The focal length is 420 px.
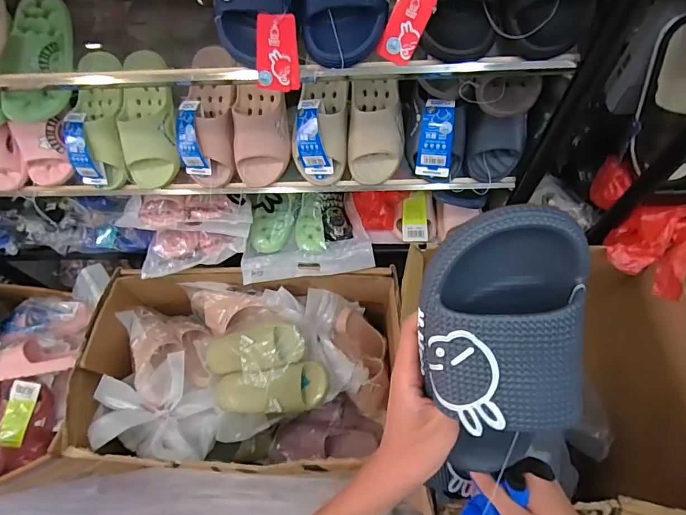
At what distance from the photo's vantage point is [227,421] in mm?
973

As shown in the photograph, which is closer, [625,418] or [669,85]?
[669,85]

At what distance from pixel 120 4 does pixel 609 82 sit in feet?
3.56

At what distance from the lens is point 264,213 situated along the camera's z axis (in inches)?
40.43

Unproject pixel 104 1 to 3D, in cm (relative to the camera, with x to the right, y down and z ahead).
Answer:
(-53.3, -57.3, 92.0)

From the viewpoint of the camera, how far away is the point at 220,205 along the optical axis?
90.7 centimetres

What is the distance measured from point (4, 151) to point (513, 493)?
101.1 centimetres

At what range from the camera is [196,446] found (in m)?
0.96

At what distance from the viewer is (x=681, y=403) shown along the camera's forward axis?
2.599 ft

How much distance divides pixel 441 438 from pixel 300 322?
0.74 meters

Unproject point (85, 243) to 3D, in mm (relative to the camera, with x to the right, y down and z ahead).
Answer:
(-639, -34, 1032)

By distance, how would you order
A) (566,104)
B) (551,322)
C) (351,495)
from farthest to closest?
1. (566,104)
2. (351,495)
3. (551,322)

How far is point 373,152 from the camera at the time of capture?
77.0 centimetres

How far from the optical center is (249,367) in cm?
95.2

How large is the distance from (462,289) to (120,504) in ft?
5.46

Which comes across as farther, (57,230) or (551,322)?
(57,230)

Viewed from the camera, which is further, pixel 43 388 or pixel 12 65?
pixel 43 388

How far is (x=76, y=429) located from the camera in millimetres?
908

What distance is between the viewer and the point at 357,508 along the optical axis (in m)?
0.36

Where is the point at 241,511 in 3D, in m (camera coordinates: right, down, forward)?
(-0.350, 0.868, 1.457)

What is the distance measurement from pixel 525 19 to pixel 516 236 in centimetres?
39.8

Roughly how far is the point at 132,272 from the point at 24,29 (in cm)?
54.9

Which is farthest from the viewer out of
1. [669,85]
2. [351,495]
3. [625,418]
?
[625,418]
